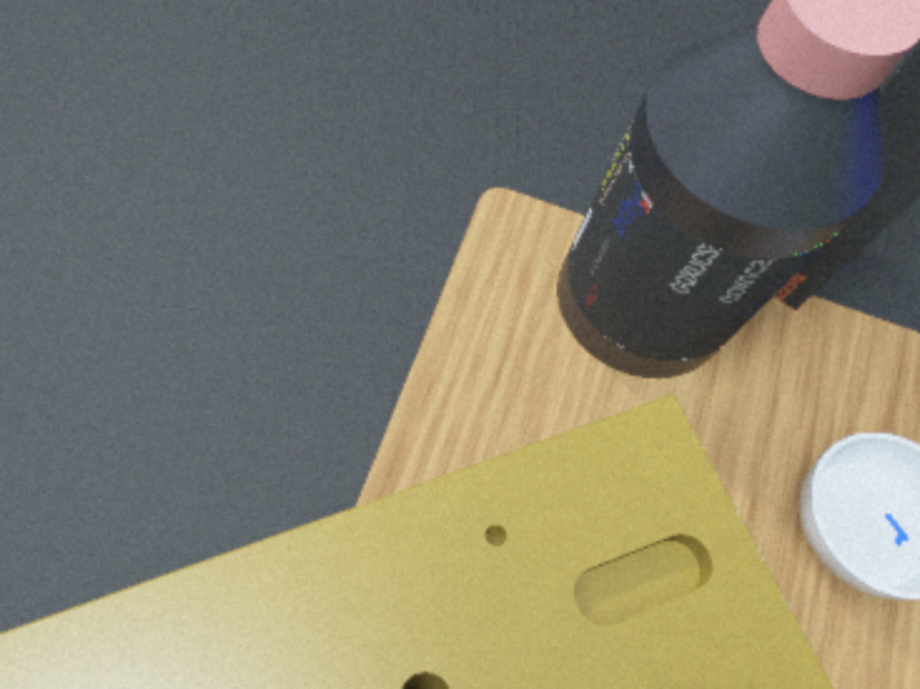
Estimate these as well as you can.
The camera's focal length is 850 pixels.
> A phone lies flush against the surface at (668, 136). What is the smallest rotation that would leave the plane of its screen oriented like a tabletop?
57°
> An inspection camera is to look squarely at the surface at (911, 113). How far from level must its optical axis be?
0°
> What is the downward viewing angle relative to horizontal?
63°
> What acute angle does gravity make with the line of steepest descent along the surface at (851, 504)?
90°
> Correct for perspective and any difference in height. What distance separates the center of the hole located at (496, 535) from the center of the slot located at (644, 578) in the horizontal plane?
0.035 meters
